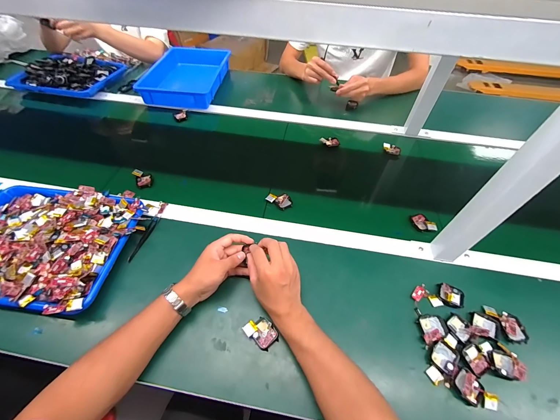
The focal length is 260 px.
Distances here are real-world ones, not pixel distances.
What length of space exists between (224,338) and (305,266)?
19.4 centimetres

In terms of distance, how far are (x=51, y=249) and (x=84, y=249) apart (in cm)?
4.9

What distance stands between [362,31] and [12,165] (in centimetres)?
169.8

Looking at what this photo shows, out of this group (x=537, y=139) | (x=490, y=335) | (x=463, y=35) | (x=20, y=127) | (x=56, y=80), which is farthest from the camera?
(x=20, y=127)

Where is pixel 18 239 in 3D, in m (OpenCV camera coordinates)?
(-0.477, 0.055, 0.466)

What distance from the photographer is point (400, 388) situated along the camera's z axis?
1.262 ft

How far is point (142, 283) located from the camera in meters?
0.49

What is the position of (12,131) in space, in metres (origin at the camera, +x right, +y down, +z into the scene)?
(-1.214, -0.357, 1.160)

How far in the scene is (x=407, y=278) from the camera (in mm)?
494

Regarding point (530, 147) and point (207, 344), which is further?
point (207, 344)

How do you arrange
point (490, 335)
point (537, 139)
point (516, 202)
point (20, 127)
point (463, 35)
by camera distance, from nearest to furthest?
point (463, 35) < point (537, 139) < point (516, 202) < point (490, 335) < point (20, 127)

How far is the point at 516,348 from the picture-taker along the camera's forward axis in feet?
1.38

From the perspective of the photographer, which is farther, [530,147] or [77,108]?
[77,108]

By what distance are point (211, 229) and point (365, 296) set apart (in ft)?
1.12

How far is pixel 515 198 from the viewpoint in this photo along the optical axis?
37.1cm

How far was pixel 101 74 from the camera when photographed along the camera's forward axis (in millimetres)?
884

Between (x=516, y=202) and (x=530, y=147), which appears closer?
(x=530, y=147)

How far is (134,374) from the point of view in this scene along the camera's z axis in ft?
1.22

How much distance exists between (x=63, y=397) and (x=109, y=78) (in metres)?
0.94

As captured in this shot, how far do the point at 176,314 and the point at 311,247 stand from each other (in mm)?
278

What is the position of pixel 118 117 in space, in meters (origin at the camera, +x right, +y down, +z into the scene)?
(-0.634, -0.364, 1.006)

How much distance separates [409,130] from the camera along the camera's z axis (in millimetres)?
767

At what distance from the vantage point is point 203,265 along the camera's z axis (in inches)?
16.97
